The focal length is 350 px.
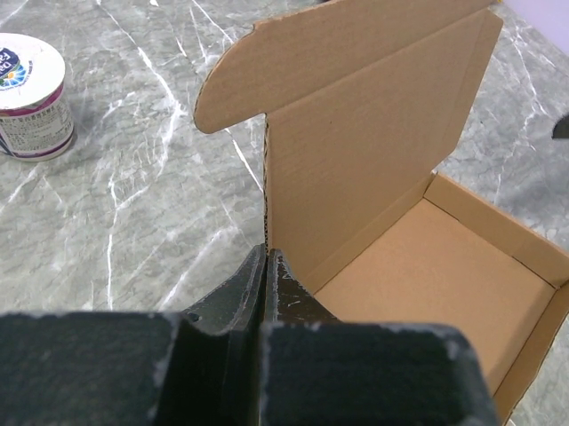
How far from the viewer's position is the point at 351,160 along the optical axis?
7.02 inches

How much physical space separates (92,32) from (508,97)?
1.653 feet

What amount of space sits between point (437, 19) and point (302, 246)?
0.442 ft

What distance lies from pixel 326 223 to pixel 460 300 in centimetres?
14.8

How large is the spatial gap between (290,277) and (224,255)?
15.7 cm

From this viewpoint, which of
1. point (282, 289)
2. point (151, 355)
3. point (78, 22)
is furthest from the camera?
point (78, 22)

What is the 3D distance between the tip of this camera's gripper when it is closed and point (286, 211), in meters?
0.02

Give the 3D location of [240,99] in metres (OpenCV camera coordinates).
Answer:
(-0.014, -0.037, 0.110)

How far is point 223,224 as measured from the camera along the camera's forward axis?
0.888 ft

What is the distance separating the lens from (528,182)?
0.38 meters

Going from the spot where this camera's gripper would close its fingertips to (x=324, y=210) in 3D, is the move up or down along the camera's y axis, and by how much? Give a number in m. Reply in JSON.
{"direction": "up", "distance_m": 0.020}

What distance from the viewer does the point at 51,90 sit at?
0.22 metres

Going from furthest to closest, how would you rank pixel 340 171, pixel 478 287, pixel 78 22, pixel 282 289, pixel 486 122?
pixel 486 122 → pixel 78 22 → pixel 478 287 → pixel 340 171 → pixel 282 289

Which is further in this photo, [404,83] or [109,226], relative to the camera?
[109,226]

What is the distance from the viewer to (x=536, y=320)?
26.4cm

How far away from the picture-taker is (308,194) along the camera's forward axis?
16.4cm

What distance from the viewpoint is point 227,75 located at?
10.4 centimetres

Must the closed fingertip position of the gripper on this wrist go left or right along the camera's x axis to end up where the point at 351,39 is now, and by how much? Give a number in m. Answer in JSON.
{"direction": "right", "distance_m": 0.032}

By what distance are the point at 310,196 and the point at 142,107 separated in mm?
220

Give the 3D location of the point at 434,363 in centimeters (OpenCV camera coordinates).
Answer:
(1.4, 1.3, 3.1)

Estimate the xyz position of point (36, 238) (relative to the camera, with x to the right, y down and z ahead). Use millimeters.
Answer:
(-168, 16, 234)

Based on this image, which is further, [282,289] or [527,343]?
[527,343]

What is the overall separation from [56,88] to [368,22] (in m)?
0.20

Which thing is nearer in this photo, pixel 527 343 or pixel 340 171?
pixel 340 171

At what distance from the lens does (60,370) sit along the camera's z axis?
3.1cm

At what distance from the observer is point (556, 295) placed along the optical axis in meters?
0.27

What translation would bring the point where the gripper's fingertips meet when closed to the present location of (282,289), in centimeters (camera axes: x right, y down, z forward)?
(0.6, 0.3, -5.3)
